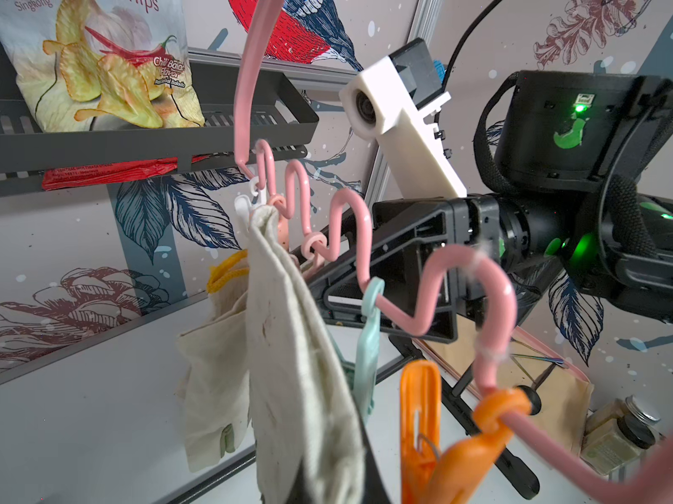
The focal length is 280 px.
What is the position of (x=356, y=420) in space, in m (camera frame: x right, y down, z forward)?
(0.005, 0.037, 0.068)

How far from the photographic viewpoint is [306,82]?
51.0 centimetres

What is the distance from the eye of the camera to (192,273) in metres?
0.609

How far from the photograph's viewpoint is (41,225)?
399 millimetres

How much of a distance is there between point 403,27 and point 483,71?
211 millimetres

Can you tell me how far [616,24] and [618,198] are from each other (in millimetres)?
533

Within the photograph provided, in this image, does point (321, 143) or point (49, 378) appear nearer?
point (49, 378)

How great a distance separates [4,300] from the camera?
407mm

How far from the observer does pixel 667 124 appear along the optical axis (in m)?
0.153

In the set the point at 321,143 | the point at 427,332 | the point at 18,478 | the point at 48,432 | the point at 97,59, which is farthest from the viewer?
the point at 321,143

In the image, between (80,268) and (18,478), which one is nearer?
(18,478)

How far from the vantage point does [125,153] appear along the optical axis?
0.273m

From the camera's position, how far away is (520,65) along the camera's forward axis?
0.568 m

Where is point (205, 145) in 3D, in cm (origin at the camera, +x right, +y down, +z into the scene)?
(-15.3, -11.6, 32.5)

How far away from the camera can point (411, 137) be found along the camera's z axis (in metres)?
0.159

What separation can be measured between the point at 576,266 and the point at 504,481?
43.8cm

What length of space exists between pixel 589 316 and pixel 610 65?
1.484 feet
